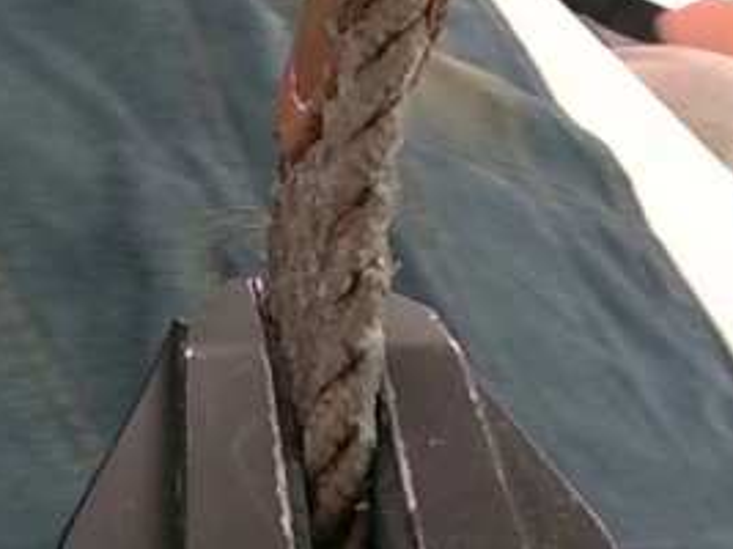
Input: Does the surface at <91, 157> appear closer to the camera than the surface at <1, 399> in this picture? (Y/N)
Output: N
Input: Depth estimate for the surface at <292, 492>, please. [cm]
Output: 6.6 centimeters
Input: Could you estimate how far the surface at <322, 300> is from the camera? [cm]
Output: 7.3 centimeters
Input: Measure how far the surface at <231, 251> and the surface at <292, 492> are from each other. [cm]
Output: 18.0 centimeters
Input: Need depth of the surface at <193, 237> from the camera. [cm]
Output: 24.0 centimeters
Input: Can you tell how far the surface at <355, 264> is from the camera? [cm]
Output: 7.3 centimeters
